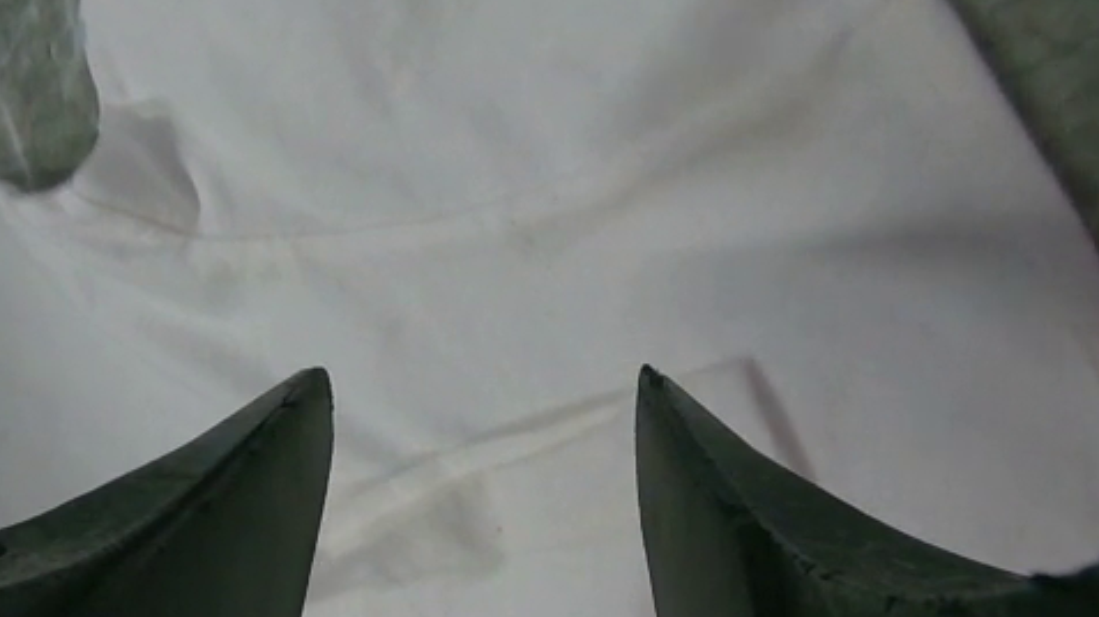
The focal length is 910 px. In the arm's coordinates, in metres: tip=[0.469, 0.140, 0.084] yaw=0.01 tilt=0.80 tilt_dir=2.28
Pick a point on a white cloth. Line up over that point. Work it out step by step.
White cloth: pixel (535, 65)
Spot straight below the gripper: (654, 293)
Gap right in the image ≈ -0.031 m
Gap up in the image ≈ 0.049 m
Image right, in the arm's axes = (cos(yaw), sin(yaw)) = (cos(0.01), sin(0.01)) = (1.000, 0.010)
Image up, in the arm's axes = (-sin(yaw), cos(yaw)) = (-0.010, 1.000)
Move = gap right × image right + gap up × image up = -0.031 × (1.000, 0.010) + 0.049 × (-0.010, 1.000) = (-0.031, 0.049) m
Goal = tip + move = (0.469, 0.140) + (-0.031, 0.049) = (0.438, 0.189) m
Length of the move = √((-0.031)² + 0.049²) = 0.058 m
Lined up before the move (within 0.02 m)? 0.058 ≥ 0.02, so no
